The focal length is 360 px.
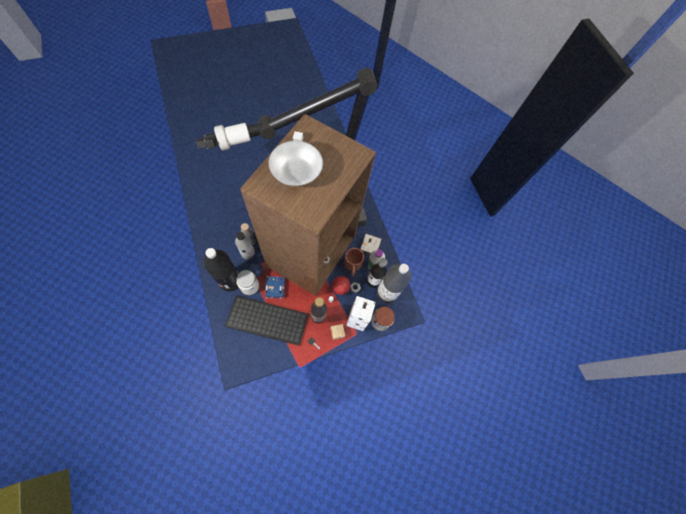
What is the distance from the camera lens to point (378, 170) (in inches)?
110.40

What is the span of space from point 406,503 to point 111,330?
2.01 m

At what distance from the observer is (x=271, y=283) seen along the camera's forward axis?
145.5 cm

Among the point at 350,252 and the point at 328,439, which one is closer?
the point at 350,252

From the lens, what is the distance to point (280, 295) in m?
1.44

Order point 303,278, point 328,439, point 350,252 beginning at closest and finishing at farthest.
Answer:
point 303,278, point 350,252, point 328,439

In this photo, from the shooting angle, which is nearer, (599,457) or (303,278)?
(303,278)

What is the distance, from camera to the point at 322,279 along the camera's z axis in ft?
4.92

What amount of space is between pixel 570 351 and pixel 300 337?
1969 millimetres

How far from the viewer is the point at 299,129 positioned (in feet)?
3.46

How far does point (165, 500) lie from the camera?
191.0 cm

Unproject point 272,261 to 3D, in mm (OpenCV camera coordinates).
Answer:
(-275, 18, 1398)

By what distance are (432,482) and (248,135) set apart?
2.06 m

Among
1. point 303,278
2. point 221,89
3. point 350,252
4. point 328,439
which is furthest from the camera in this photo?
point 328,439

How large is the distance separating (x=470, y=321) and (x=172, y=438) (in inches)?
76.46

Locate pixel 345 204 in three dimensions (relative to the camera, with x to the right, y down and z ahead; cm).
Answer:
(0.8, -19.2, 130.9)

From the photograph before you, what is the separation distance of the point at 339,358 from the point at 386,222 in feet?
3.38

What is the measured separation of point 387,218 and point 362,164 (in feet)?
5.41

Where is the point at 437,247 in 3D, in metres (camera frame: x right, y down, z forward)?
(0.685, -0.071, 2.597)

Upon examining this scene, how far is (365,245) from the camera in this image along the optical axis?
5.091 feet

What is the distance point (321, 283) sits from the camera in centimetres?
149.5

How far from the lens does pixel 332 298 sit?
1.45m
